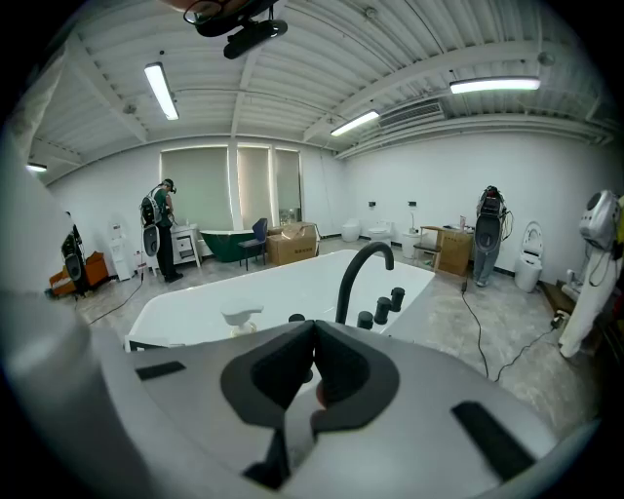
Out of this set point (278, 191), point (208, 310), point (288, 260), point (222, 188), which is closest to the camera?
point (208, 310)

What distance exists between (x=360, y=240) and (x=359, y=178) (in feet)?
6.344

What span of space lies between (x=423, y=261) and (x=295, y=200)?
364.6 cm

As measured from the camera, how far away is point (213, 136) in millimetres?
2566

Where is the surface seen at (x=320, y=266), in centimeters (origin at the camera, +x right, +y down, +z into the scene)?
(5.0, 14.1, 118.0)

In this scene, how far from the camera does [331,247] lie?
3877 millimetres

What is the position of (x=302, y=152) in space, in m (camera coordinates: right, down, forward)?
(-0.335, -2.860, 3.875)

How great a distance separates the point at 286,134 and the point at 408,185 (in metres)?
3.312

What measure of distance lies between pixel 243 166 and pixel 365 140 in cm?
333.1

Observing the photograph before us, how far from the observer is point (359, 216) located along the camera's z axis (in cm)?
457.2

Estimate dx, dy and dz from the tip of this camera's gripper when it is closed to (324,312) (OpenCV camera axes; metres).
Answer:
(0.091, 0.472, 1.056)

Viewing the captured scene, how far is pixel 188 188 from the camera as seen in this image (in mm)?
2697

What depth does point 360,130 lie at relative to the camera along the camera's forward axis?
10.051ft

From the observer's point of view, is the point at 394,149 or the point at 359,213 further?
the point at 359,213

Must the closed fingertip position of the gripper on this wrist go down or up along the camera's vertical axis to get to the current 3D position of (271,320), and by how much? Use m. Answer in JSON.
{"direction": "down", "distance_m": 0.431}

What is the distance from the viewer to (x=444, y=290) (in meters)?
1.527

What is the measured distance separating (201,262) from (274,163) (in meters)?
3.116

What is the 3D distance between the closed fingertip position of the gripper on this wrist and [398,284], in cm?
100.3

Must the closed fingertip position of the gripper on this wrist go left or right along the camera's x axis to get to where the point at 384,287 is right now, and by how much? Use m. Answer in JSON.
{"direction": "right", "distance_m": 0.515}

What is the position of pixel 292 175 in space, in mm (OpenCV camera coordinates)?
(-645, -2147, 4008)

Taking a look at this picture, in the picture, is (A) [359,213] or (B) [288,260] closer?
(B) [288,260]

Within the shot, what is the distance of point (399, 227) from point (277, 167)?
12.069ft

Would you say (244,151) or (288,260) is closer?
(288,260)

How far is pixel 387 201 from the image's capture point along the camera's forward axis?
11.886 feet

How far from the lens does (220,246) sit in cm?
267.5

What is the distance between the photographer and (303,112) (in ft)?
7.985

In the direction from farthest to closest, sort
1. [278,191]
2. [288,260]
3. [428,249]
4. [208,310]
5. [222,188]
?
[278,191], [222,188], [288,260], [428,249], [208,310]
